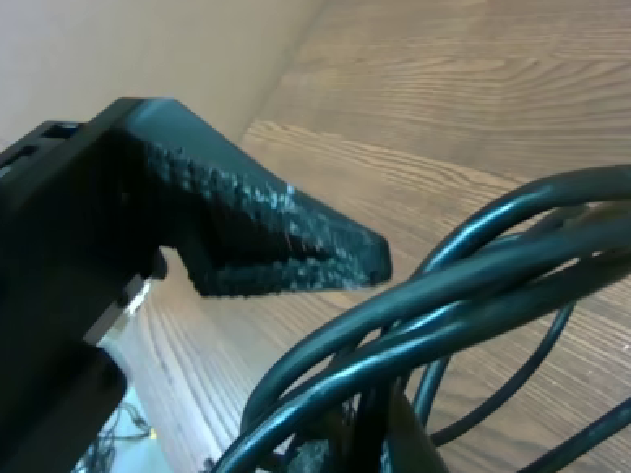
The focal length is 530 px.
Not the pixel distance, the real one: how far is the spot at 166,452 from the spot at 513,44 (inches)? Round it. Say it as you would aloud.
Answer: Twenty-three inches
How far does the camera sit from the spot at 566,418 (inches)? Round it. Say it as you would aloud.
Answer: Twelve inches
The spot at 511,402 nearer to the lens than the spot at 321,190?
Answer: Yes
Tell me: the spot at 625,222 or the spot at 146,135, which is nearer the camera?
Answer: The spot at 625,222
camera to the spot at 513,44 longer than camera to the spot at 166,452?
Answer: No
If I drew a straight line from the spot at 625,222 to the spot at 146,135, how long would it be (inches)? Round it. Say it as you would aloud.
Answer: Five inches
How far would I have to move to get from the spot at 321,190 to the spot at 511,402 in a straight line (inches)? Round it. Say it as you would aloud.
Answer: Fourteen inches
